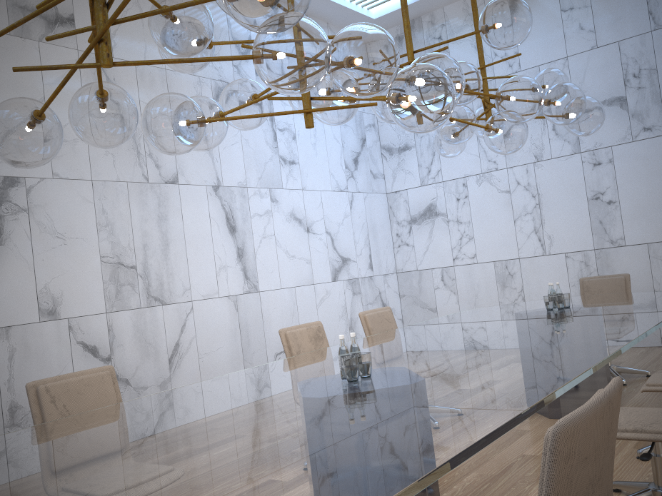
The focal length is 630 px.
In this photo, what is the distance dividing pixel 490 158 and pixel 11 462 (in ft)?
25.1

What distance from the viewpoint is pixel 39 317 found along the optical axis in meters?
5.44

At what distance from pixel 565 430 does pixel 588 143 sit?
7.46 meters

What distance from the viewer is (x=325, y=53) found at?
2233 mm

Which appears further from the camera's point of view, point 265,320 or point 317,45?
point 265,320

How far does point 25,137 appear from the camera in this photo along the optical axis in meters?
2.44

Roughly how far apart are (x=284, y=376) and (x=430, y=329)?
177cm

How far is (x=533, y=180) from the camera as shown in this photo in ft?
27.6

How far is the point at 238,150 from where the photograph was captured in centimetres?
752

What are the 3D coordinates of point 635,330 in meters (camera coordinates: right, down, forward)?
(1.66, 0.45, 3.43)

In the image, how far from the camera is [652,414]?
3.10 m

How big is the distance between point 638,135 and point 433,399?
6502mm

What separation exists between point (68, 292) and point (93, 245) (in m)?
0.51

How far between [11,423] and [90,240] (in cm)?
169

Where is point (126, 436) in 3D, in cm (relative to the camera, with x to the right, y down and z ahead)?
(-77, 71, 240)

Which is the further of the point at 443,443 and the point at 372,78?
the point at 372,78

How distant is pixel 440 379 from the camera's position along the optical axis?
2.74 metres

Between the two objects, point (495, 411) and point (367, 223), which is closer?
point (495, 411)

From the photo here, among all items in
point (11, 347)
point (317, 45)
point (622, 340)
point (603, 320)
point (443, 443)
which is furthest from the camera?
point (11, 347)

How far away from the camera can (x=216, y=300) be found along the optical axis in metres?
6.97

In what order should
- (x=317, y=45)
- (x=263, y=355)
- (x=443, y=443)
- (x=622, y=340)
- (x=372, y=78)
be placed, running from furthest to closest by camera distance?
(x=263, y=355)
(x=622, y=340)
(x=372, y=78)
(x=317, y=45)
(x=443, y=443)

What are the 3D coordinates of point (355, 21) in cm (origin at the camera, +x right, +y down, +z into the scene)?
(36, -333, 931)

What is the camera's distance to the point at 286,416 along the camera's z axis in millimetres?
2385
